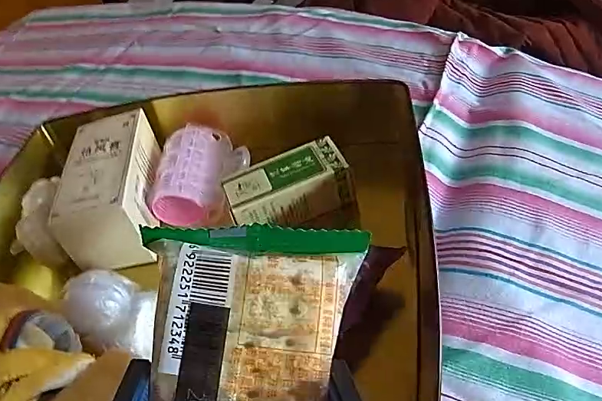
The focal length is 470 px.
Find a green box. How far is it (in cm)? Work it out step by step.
Position in the image: (293, 182)
Opposite edges: (231, 211), (348, 166)
Apparent size = sqrt((348 - 231)^2 + (211 - 166)^2) = 125 px
True size: about 7.0 cm
Depth = focal length * true size / apparent size = 470 * 7.0 / 125 = 26.3 cm
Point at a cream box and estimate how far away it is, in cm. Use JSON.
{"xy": [101, 186], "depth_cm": 26.7}
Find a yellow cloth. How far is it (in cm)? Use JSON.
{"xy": [1, 386], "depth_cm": 17.9}
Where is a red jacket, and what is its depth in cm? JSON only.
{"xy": [592, 18], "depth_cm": 34.7}
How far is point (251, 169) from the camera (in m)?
0.27
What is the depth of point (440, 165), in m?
0.29
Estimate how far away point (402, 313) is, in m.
0.23
